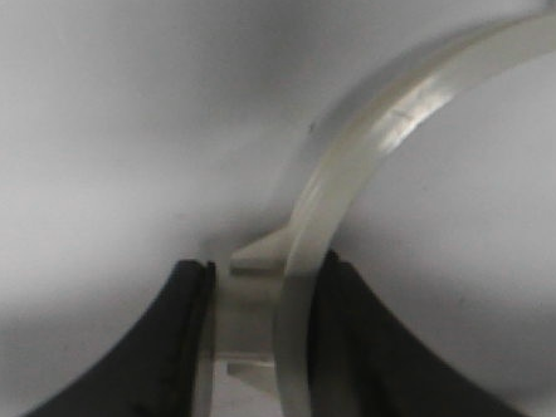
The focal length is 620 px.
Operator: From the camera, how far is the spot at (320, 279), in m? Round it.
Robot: Approximately 0.12 m.
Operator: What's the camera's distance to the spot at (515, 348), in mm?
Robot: Close to 148 mm.
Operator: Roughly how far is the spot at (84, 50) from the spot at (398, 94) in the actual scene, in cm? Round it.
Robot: Best guess: 6 cm.
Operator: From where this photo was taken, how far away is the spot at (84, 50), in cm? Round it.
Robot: About 12 cm from the camera.
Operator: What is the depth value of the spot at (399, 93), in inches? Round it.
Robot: The camera is 4 in from the spot at (399, 93).
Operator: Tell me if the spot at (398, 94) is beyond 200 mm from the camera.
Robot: No
